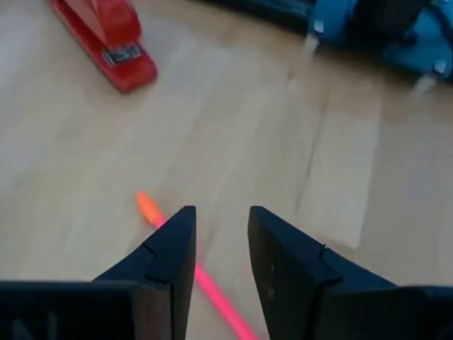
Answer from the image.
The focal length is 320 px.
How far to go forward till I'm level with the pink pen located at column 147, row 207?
Looks like 9.4 cm.
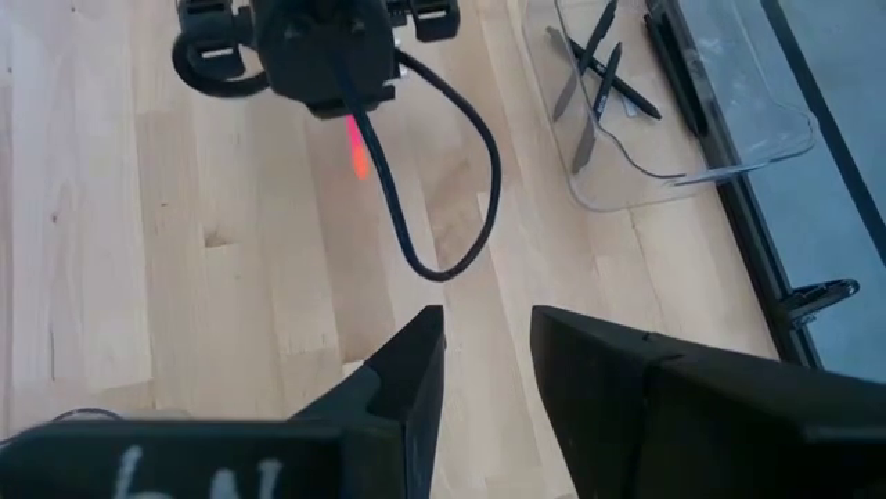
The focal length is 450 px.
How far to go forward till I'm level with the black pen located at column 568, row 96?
Looks like 38.4 cm.
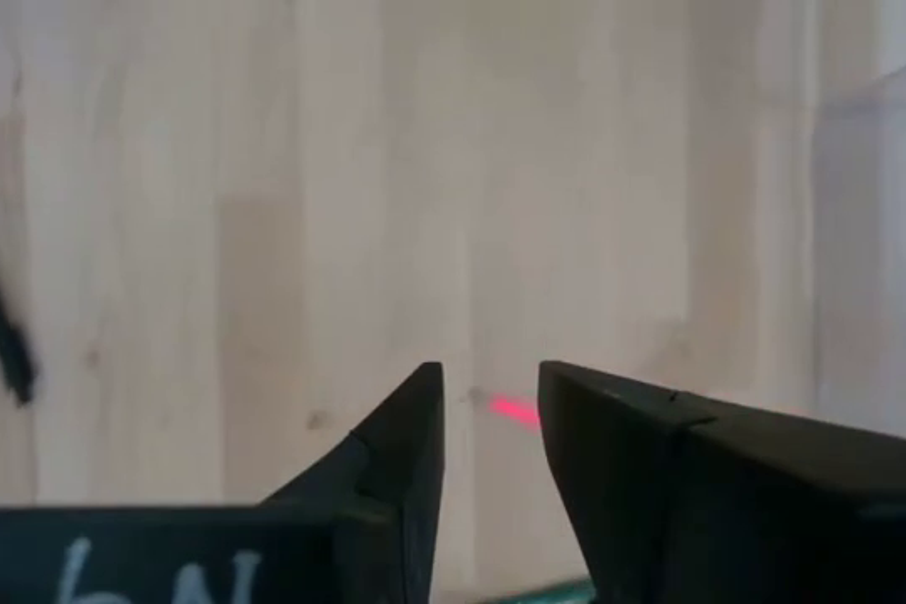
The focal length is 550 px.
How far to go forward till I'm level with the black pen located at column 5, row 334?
Looks like 15.9 cm.
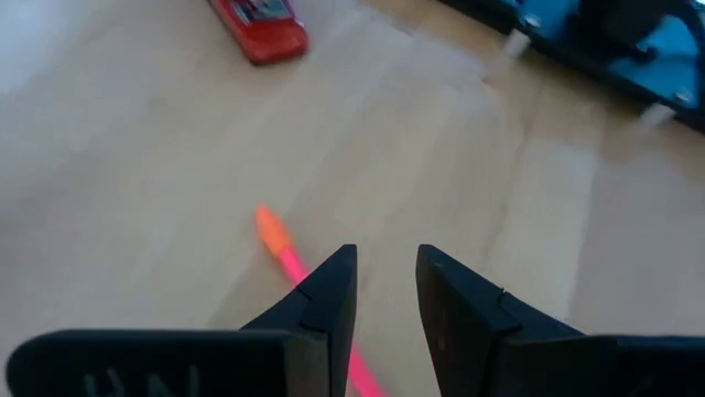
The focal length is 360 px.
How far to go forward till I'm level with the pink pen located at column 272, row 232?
Looks like 4.9 cm.
